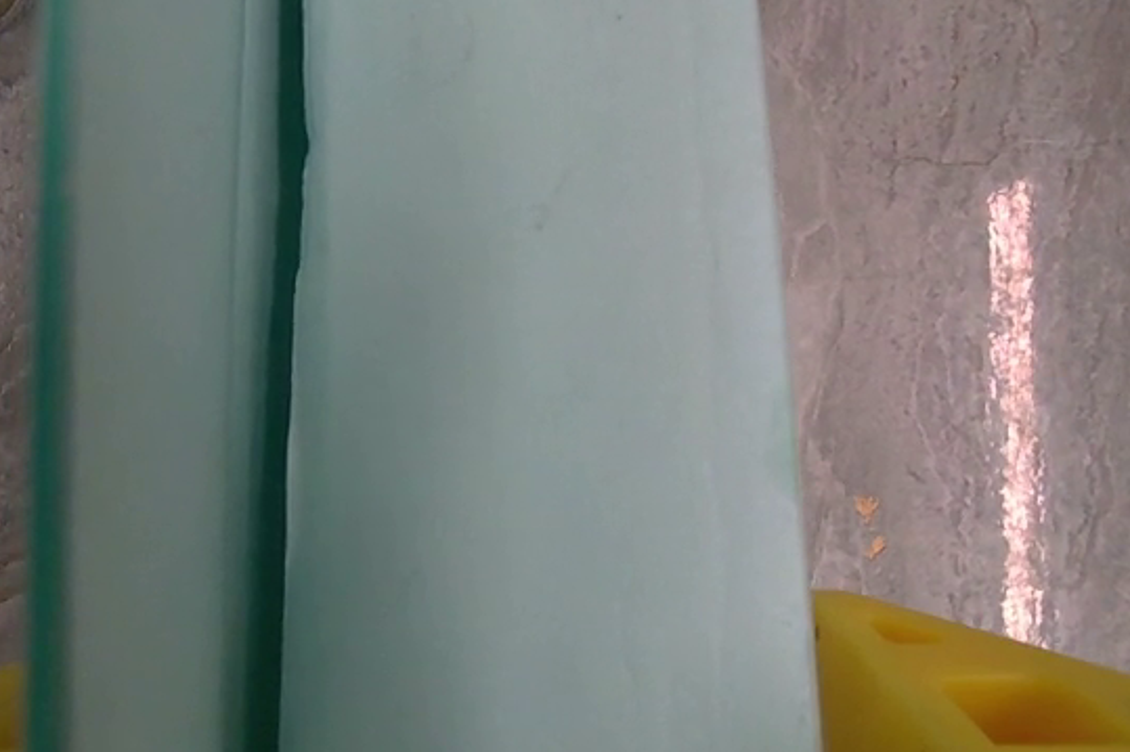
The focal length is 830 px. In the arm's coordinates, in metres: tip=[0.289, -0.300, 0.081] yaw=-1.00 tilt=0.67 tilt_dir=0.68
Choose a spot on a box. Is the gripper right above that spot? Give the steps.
Box: at (531, 350)
Where the gripper would land: (552, 637)
Gap right in the picture ≈ 0.002 m
Gap up in the picture ≈ 0.026 m
Picture right, in the arm's axes = (cos(yaw), sin(yaw)) = (cos(-1.00), sin(-1.00)) = (0.540, -0.841)
Picture up, in the arm's axes = (-sin(yaw), cos(yaw)) = (0.841, 0.540)
Move = gap right × picture right + gap up × picture up = 0.002 × (0.540, -0.841) + 0.026 × (0.841, 0.540) = (0.023, 0.012) m
New position = tip + move = (0.289, -0.300) + (0.023, 0.012) = (0.312, -0.288) m
Length of the move = √(0.023² + 0.012²) = 0.026 m
Lined up (within 0.02 m)? 0.026 ≥ 0.02, so no
